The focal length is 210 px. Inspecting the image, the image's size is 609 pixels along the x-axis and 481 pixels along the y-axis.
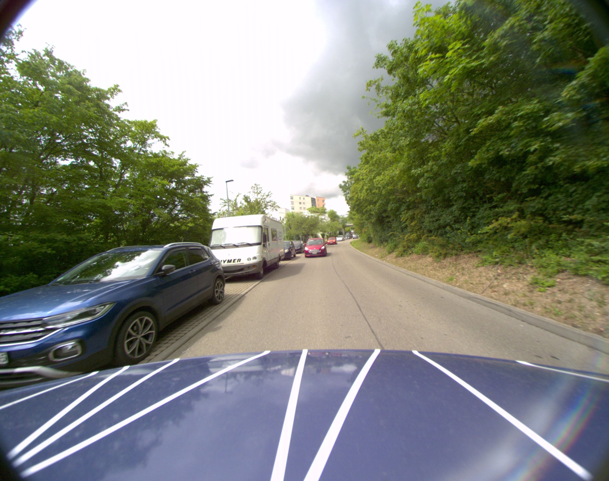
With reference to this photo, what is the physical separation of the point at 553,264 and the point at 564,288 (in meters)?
0.59

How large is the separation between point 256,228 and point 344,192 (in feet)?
36.8

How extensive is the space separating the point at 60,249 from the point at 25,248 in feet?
2.12

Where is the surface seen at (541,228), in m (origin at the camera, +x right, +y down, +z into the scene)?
(5.04, -0.31, 4.56)

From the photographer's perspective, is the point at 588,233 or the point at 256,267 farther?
the point at 256,267

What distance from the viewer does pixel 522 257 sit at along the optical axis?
489 centimetres

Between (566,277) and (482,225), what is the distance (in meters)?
2.69

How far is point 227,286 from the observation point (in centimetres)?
831

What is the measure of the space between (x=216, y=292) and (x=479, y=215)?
7.99 m

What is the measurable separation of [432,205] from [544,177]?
382 centimetres

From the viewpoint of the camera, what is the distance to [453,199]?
6643 millimetres

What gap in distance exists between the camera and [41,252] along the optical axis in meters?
5.90

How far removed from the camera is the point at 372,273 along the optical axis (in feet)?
31.7

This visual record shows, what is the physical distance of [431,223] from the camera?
8151 millimetres

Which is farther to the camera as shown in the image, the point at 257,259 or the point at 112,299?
the point at 257,259

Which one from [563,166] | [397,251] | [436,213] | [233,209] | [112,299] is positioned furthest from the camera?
[233,209]

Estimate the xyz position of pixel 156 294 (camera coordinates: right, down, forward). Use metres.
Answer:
(-2.27, 0.78, 3.26)

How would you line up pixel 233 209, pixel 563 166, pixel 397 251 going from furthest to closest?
pixel 233 209 > pixel 397 251 > pixel 563 166

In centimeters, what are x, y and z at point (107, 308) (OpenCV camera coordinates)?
(-235, 77, 253)

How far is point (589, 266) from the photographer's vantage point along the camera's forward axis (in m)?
3.83

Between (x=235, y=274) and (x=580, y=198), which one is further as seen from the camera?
(x=235, y=274)

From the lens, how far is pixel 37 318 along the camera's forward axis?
232 cm

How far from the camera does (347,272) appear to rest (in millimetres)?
10156
